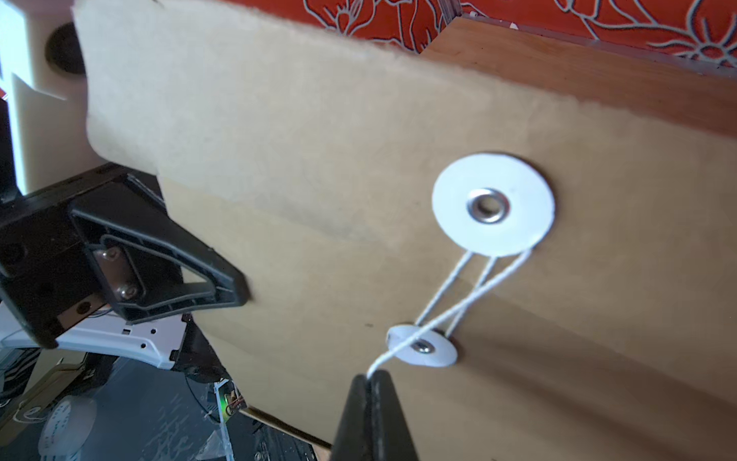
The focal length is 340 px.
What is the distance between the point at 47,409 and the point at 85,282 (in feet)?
2.804

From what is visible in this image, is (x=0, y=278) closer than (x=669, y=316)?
No

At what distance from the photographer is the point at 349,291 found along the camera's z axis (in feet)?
0.393

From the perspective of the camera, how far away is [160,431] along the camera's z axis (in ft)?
2.092

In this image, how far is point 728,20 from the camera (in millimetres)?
419

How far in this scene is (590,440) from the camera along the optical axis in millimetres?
118

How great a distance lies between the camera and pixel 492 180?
6.9 centimetres

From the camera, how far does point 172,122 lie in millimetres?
101

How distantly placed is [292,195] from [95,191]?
118 millimetres

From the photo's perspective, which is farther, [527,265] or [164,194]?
[164,194]

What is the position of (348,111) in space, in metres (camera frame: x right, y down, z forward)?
(-0.004, -0.025, 0.075)

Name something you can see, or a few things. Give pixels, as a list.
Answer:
- white string [460, 308]

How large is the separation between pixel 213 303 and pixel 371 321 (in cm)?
7.7

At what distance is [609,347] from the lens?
0.086 metres

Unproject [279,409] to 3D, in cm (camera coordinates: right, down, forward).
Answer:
(-6.0, 11.1, 24.2)

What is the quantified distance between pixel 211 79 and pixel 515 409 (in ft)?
0.452

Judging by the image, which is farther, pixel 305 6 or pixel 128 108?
pixel 305 6

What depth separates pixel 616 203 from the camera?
0.204ft
